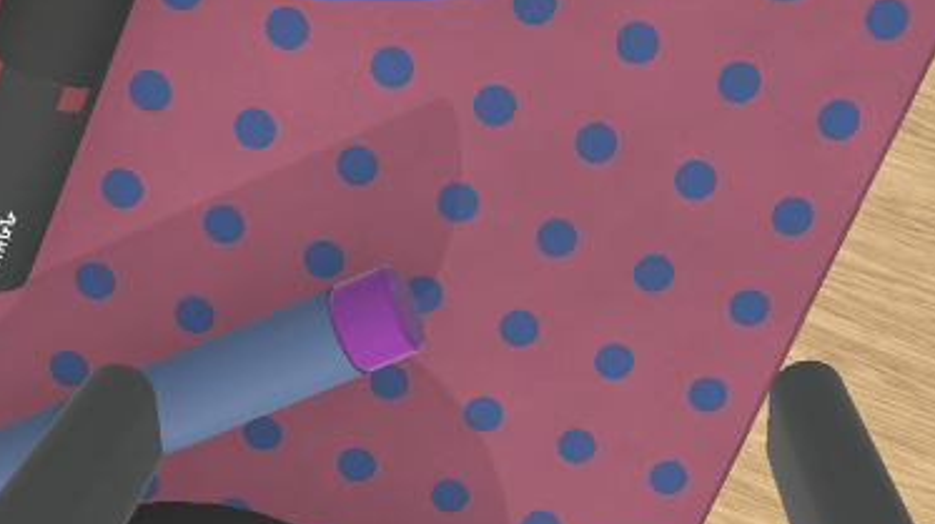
<question>Before grasping, in my camera's picture, do I need to go up or down to point straight at the battery at (x=31, y=96)?</question>
<answer>up</answer>
<question>Does the extended centerline of the gripper come within 50 mm of the marker at (x=206, y=387)?</question>
<answer>No</answer>
<question>Hey, is the hand aimed at pixel (x=570, y=487) to within about 50 mm?</question>
<answer>No</answer>
